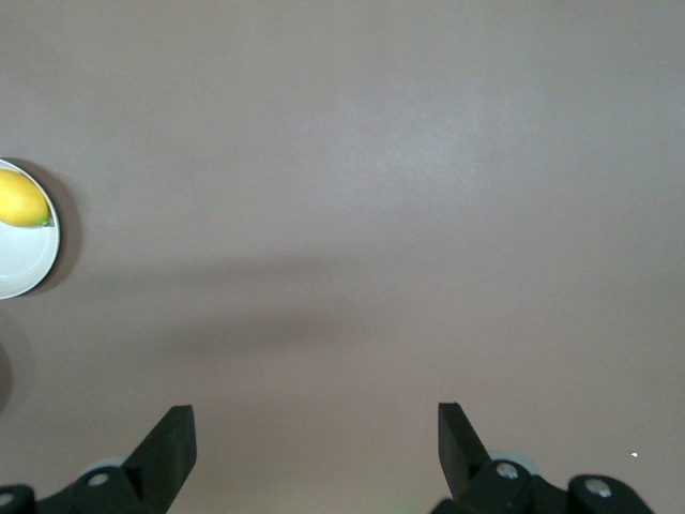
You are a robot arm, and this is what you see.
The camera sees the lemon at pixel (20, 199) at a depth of 525 millimeters.
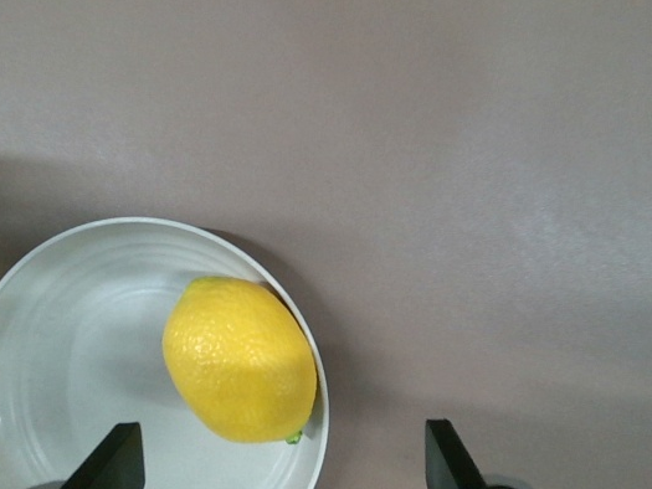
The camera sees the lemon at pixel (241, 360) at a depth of 208 millimeters.
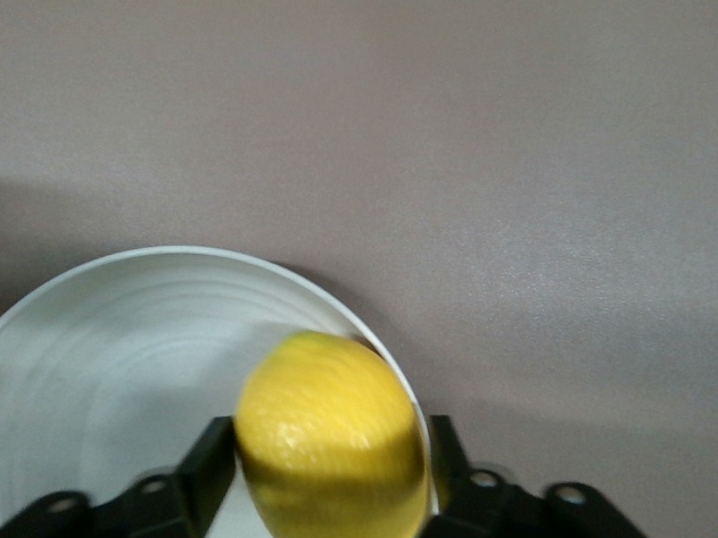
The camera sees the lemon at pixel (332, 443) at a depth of 129 millimeters.
